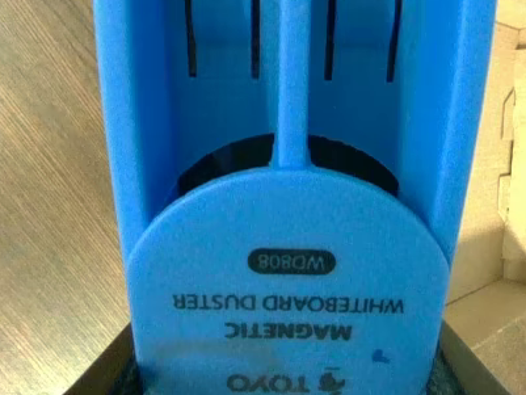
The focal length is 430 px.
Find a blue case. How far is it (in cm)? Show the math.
Location: (294, 49)
Edges: (112, 173), (467, 173)
Size in the image = 467 - 112 = 355 px
True size: about 5.4 cm
Depth = focal length * true size / size in the image = 430 * 5.4 / 355 = 6.5 cm
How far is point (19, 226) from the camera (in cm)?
31.0
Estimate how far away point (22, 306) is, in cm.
31.5
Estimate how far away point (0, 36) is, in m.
0.296
